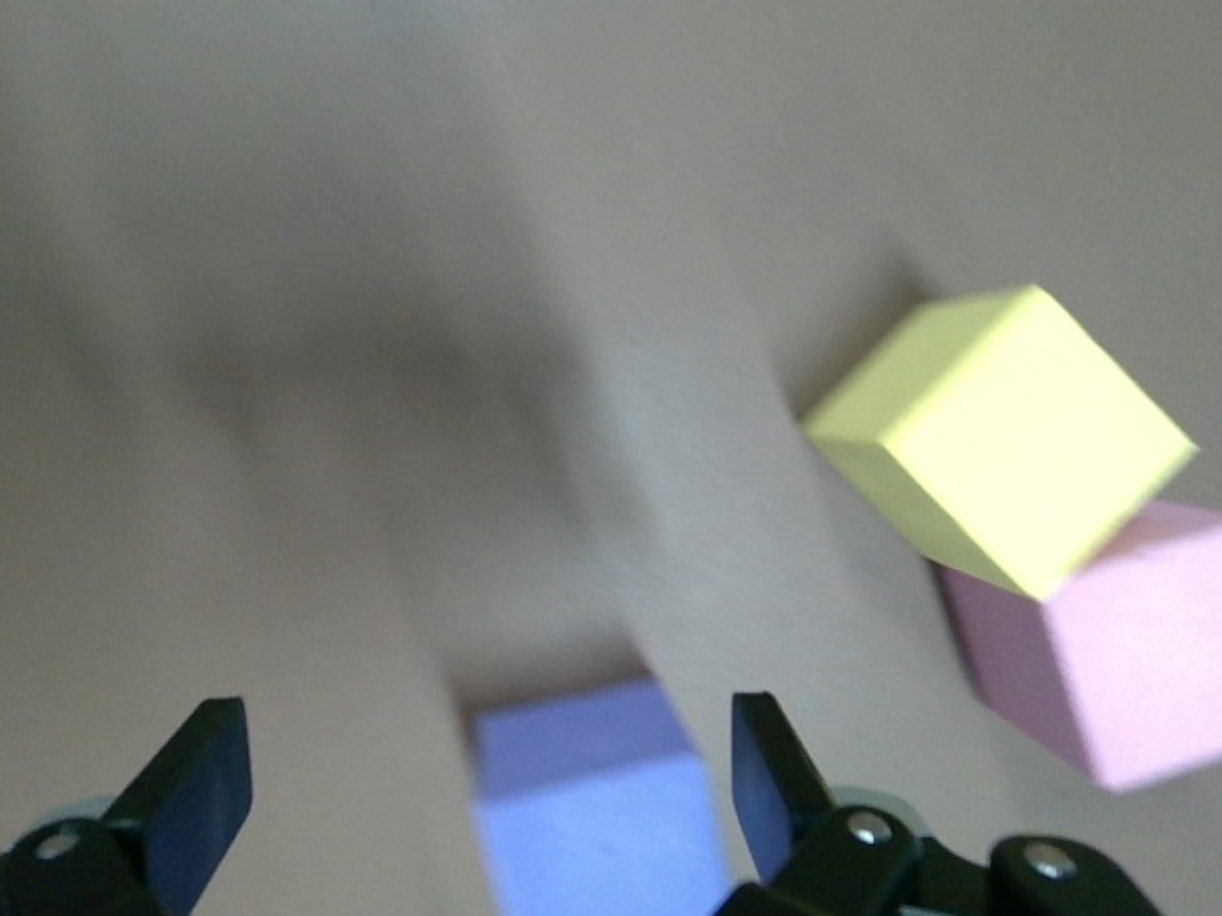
Is the measured width of the yellow foam cube seen at (1006,447) below 6.5 in?
Options: Yes | No
Yes

Which way sideways should the yellow foam cube seen at (1006,447) move so that it sits halfway across the photo horizontally?
Options: left | right
left

Tell me the move, in the camera's own directions (left/right, up/down, forward/back), that brings the lilac block seen at (1106,670) to where the yellow foam cube seen at (1006,447) is.
Options: left: 1.2 in, up: 2.3 in, back: 0.2 in | left: 1.2 in, down: 2.3 in, back: 0.2 in | right: 1.2 in, down: 2.3 in, back: 0.2 in | right: 1.2 in, up: 2.3 in, back: 0.2 in
left: 1.2 in, up: 2.3 in, back: 0.2 in

